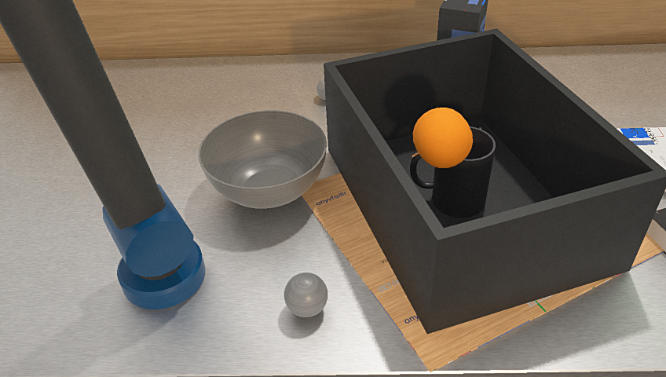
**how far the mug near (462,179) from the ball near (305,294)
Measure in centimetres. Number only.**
28.1

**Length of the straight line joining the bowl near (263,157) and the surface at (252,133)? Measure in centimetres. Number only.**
4.3

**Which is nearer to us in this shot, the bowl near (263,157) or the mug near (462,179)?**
mug

